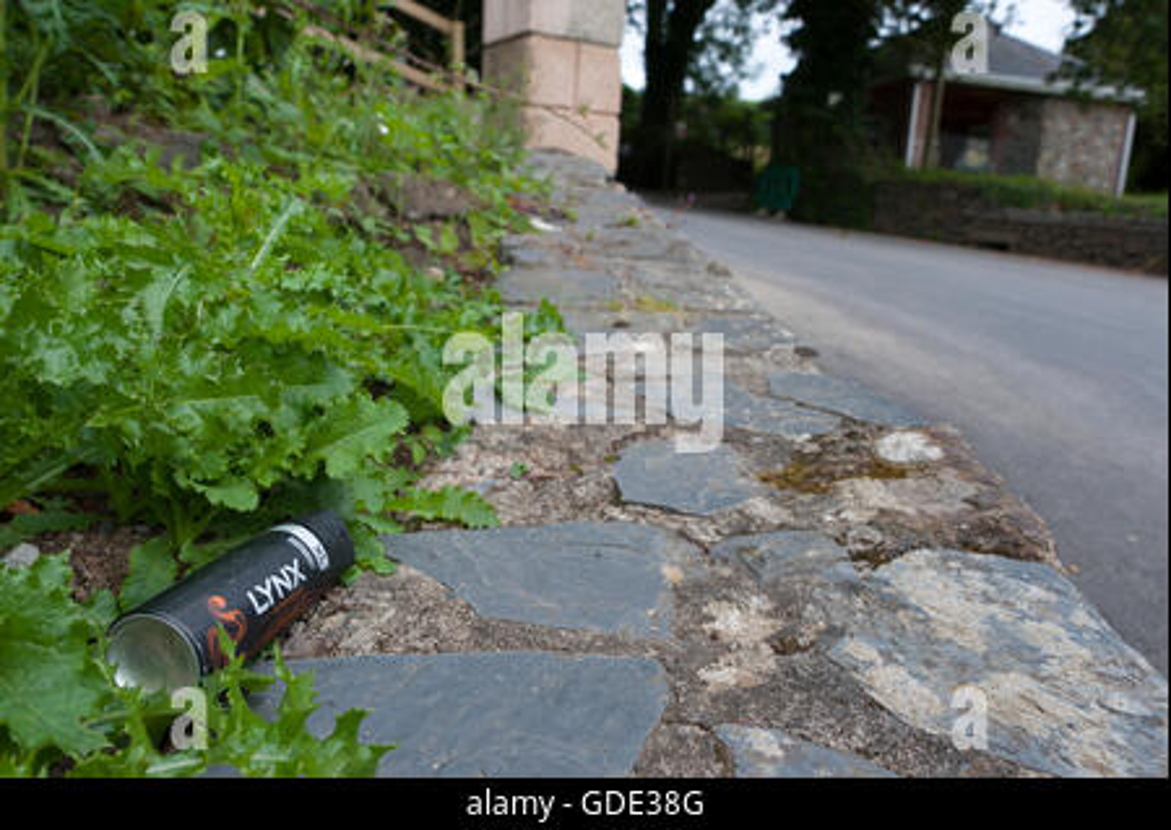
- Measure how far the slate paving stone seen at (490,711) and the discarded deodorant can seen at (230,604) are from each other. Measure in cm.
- roughly 15.4 centimeters
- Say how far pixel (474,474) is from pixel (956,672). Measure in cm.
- Best guess: 42.4 centimeters.
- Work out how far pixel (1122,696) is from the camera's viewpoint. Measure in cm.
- I'd say 69.8 centimeters.
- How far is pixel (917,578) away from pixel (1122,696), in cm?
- Around 15.0 centimeters, point to point.
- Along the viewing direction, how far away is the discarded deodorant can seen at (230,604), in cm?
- Depth: 66.7 centimeters.
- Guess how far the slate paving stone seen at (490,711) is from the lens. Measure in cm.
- 66.0 centimeters, roughly.
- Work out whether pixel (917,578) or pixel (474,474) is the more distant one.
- The more distant is pixel (474,474).
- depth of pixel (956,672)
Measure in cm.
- Somewhere near 71.2 centimeters.
